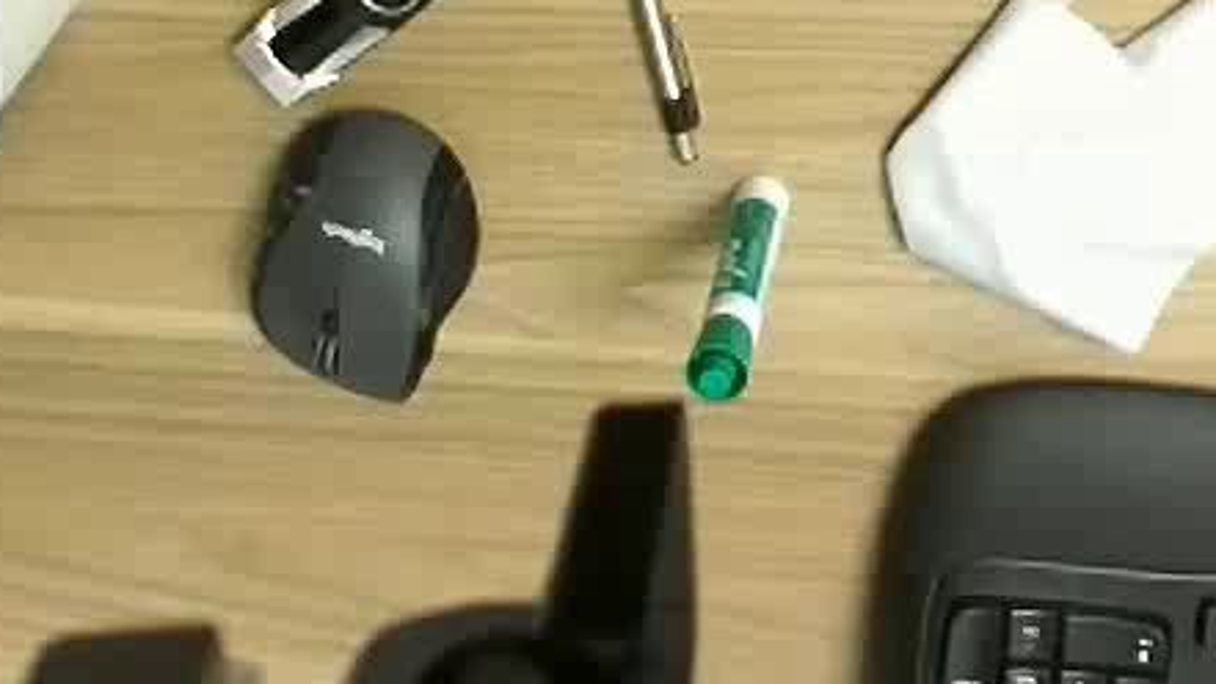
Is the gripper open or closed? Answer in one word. Open
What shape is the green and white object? A long, thin cylinder
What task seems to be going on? Picking up something from a desk
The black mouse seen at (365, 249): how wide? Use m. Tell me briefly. To grasp the black mouse seen at (365, 249), the gripper must open about 0.071 m.
